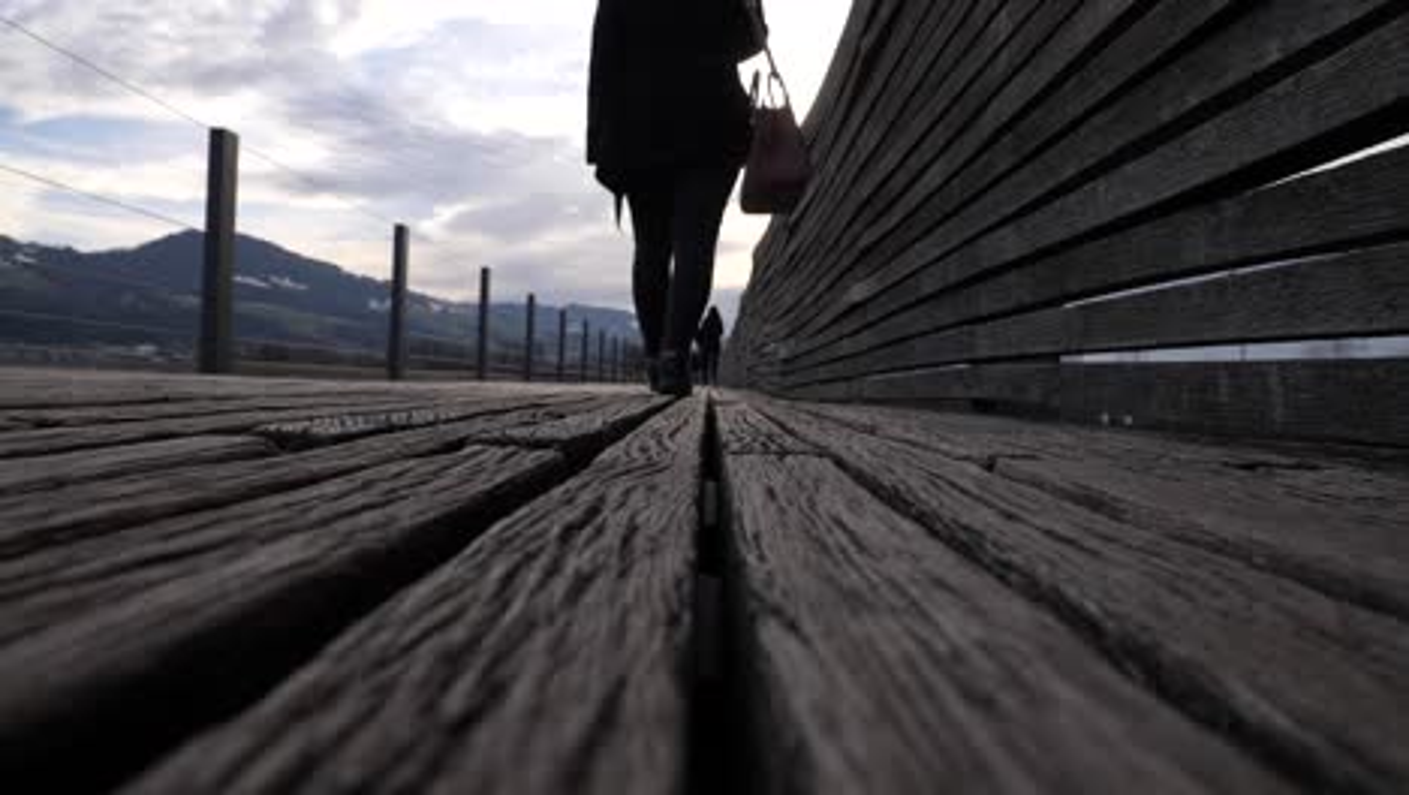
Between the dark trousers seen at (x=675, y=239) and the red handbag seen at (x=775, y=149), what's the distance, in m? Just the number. 0.55
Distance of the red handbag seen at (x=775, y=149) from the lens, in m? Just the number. 3.43
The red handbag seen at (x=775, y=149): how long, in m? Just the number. 0.54
